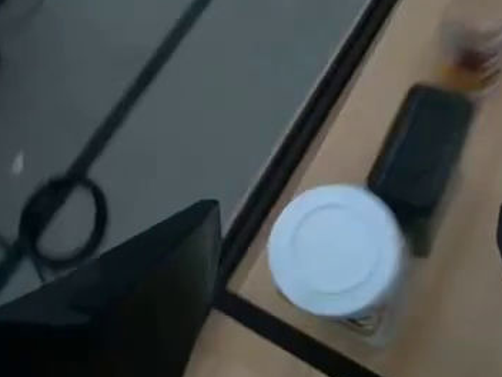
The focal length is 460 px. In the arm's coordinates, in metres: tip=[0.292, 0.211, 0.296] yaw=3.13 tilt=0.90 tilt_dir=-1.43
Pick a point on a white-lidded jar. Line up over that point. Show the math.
White-lidded jar: at (337, 246)
Spot straight below the gripper: (378, 273)
Offset right in the picture ≈ -0.012 m
Offset up in the picture ≈ 0.009 m
Picture right, in the arm's axes = (cos(yaw), sin(yaw)) = (cos(3.13), sin(3.13)) = (-1.000, 0.012)
Picture up, in the arm's axes = (-sin(yaw), cos(yaw)) = (-0.012, -1.000)
Move = offset right × picture right + offset up × picture up = -0.012 × (-1.000, 0.012) + 0.009 × (-0.012, -1.000) = (0.012, -0.009) m
Goal = tip + move = (0.292, 0.211) + (0.012, -0.009) = (0.304, 0.202) m
Length of the move = √(0.012² + (-0.009)²) = 0.015 m
Lined up already (within 0.02 m)? 0.015 < 0.02, so yes
